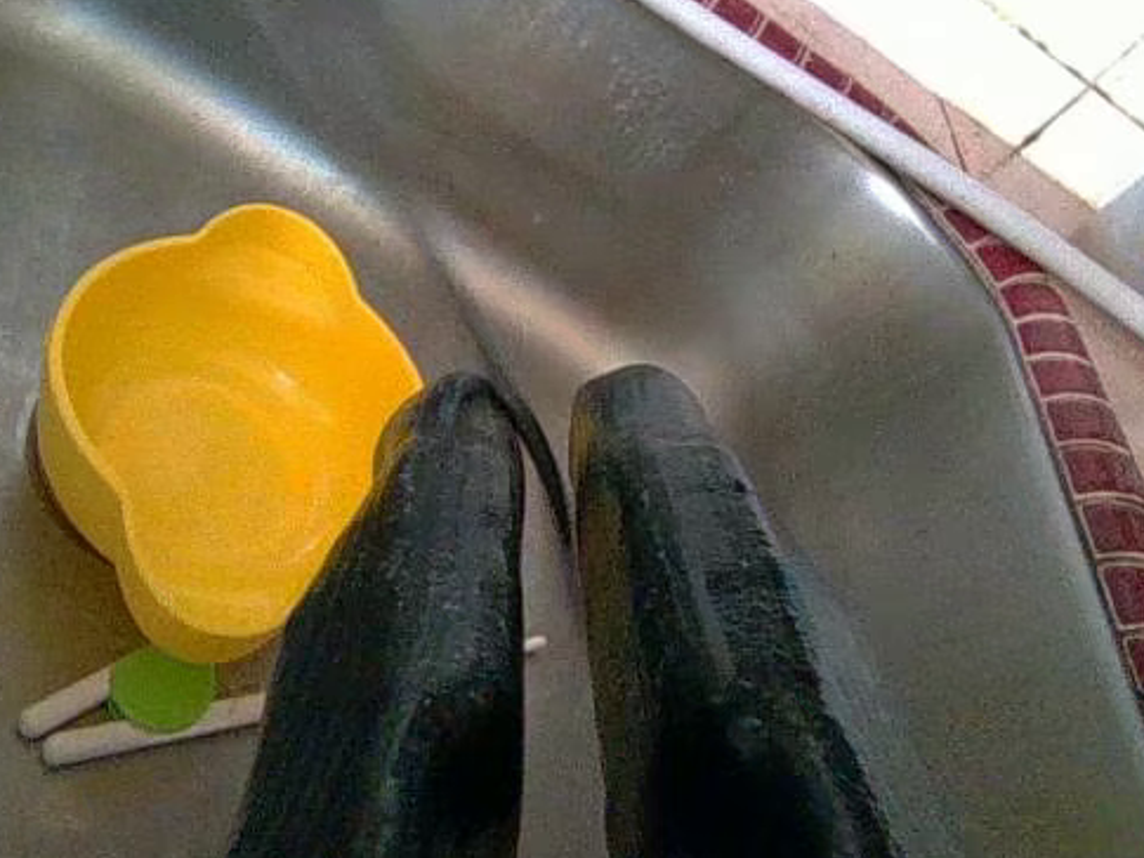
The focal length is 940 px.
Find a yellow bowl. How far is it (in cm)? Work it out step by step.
Position in the image: (213, 413)
Edges: (74, 525), (383, 322)
Size in pixels = √((383 - 74)² + (525 - 322)²) = 370 px
Real size ≈ 10.4 cm
Distance = focal length × real size / size in pixels = 940 × 10.4 / 370 = 26.4 cm
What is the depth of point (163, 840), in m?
0.228
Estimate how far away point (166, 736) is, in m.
0.235
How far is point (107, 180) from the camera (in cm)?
33.3
